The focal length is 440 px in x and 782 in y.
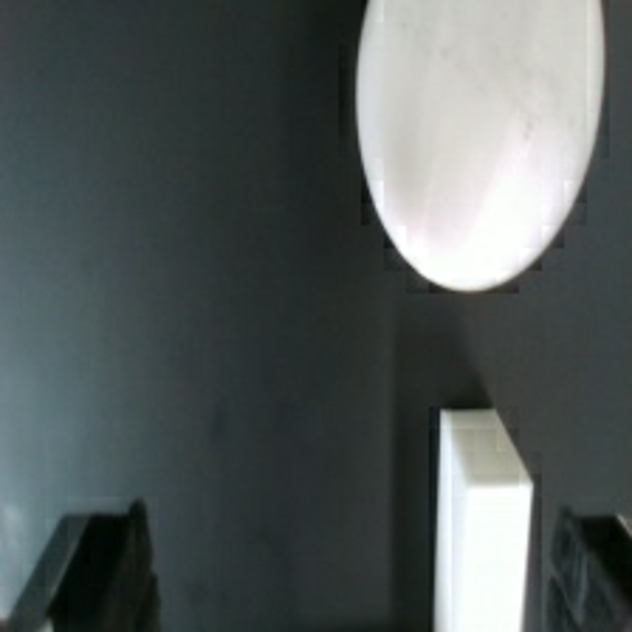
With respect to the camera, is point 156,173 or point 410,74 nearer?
point 410,74

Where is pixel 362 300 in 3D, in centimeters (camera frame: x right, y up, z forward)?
(1.5, 0.2, 16.2)

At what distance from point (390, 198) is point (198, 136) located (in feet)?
0.23

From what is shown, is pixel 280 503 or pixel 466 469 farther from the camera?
pixel 280 503

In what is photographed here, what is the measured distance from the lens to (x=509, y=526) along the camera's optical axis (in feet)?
0.48

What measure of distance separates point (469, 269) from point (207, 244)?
0.293 feet

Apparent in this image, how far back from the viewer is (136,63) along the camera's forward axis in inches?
5.69

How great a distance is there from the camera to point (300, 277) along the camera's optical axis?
0.523 feet

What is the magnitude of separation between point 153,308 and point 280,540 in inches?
2.78

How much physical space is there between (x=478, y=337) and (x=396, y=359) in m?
0.03

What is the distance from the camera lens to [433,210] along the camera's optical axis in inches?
4.14

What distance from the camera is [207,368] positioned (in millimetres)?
164

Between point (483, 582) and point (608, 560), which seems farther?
point (483, 582)

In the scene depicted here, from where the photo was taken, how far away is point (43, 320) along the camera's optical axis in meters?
0.16

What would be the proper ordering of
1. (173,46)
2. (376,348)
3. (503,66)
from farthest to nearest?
1. (376,348)
2. (173,46)
3. (503,66)

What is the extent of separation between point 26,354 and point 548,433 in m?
0.20

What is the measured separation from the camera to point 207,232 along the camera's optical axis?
0.510 feet

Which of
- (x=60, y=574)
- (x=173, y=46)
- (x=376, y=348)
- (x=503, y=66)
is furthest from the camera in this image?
(x=376, y=348)

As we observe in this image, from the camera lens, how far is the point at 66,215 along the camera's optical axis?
0.15m

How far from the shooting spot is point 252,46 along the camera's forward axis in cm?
14.5

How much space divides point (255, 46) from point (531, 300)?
0.362ft

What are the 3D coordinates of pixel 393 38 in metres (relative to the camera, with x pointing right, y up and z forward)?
(0.016, 0.035, 0.101)

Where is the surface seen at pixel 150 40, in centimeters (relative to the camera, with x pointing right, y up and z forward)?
(-5.4, 4.9, 14.3)
